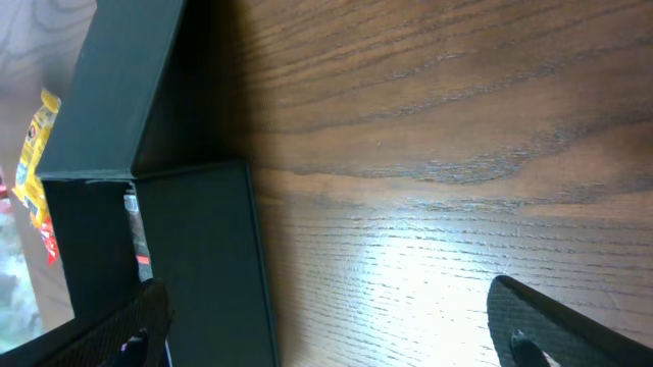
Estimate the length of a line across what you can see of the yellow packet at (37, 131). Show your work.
Real size ≈ 17.7 cm
Endpoints: (29, 209), (42, 89)
Size in pixels = √((42 - 29)² + (209 - 89)²) = 121 px
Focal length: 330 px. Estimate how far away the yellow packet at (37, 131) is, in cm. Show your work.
Distance = focal length · real size / size in pixels = 330 · 17.7 / 121 = 48.3 cm
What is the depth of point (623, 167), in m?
0.117
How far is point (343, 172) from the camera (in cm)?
19.1
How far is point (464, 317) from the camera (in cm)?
16.3
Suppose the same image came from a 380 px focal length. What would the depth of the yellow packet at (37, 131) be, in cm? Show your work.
Distance = focal length · real size / size in pixels = 380 · 17.7 / 121 = 55.6 cm
